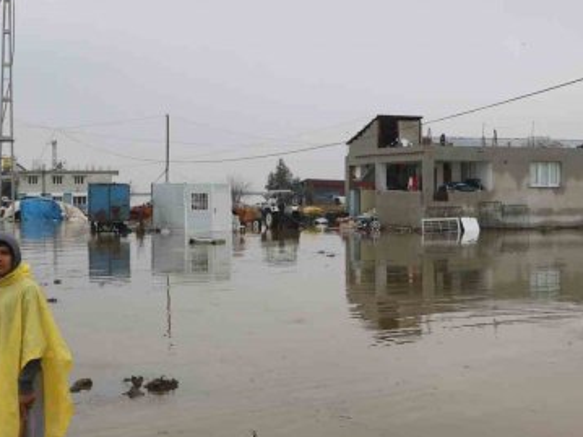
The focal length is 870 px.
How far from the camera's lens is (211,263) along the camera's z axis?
75.8ft

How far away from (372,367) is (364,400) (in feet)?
4.82

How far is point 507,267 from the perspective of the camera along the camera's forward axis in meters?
21.7

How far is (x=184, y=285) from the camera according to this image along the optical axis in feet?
59.3

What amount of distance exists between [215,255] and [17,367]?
2143 centimetres

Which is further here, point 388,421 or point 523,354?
point 523,354

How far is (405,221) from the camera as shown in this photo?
40.2 metres

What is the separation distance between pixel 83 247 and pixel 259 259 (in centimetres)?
805

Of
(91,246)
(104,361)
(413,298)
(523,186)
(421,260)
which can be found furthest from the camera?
(523,186)

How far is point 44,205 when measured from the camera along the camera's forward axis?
5483cm

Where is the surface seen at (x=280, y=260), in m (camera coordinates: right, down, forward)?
(-0.32, 1.20, 24.72)

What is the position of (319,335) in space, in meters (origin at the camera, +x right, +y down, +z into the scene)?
(0.38, 1.60, 11.90)

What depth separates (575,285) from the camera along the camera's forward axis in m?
17.5

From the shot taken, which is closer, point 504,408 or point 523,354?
point 504,408

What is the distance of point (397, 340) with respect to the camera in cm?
1142

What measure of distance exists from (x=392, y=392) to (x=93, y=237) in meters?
29.4

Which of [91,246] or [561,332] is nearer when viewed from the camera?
[561,332]

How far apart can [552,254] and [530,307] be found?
1240 centimetres

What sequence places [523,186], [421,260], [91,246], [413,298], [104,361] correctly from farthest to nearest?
[523,186] → [91,246] → [421,260] → [413,298] → [104,361]

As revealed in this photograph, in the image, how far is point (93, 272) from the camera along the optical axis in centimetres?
2125

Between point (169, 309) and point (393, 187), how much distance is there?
30915mm

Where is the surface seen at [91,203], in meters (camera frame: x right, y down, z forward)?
(-9.67, -0.71, 41.90)

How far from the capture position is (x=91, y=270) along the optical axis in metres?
21.7
